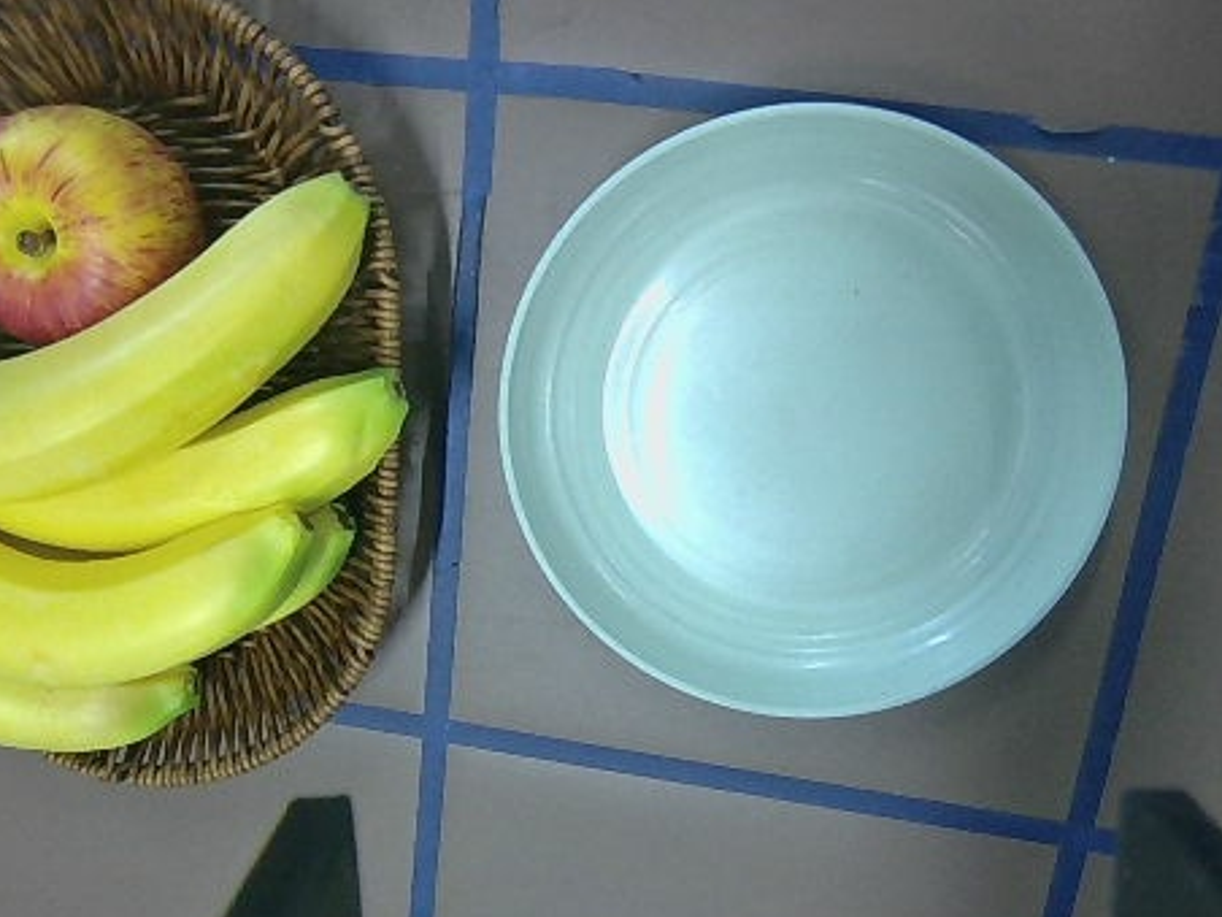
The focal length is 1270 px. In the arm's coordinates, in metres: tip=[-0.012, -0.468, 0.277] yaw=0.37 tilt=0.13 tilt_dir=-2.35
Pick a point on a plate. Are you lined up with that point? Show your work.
Plate: at (812, 409)
Where the gripper would land: (792, 420)
Error right in the image: about 0.007 m
Error up in the image: about 0.004 m
Image right, in the arm's axes = (cos(yaw), sin(yaw)) = (cos(0.37), sin(0.37)) = (0.932, 0.362)
Image up, in the arm's axes = (-sin(yaw), cos(yaw)) = (-0.362, 0.932)
Move = error right * image right + error up * image up = 0.007 * (0.932, 0.362) + 0.004 * (-0.362, 0.932) = (0.005, 0.006) m
Goal = tip + move = (-0.012, -0.468) + (0.005, 0.006) = (-0.007, -0.462) m
Distance to move = sqrt(0.005^2 + 0.006^2) = 0.008 m
Lined up (within 0.02 m)? 0.008 < 0.02, so yes
